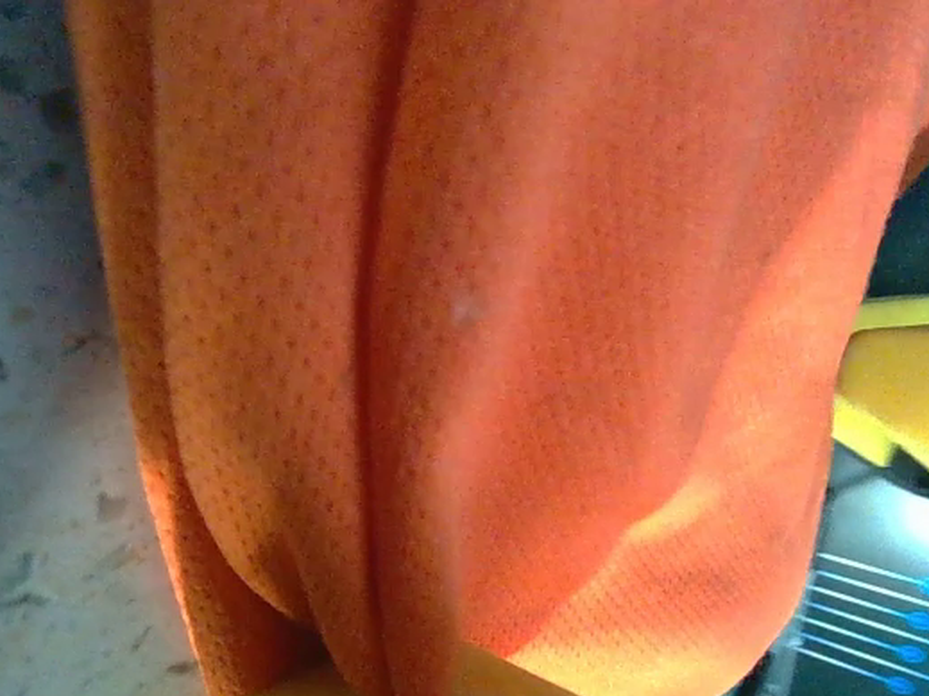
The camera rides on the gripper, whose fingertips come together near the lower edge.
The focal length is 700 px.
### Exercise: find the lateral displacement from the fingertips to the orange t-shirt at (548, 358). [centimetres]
right: 1.5

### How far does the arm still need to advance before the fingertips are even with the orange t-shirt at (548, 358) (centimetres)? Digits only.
0.6

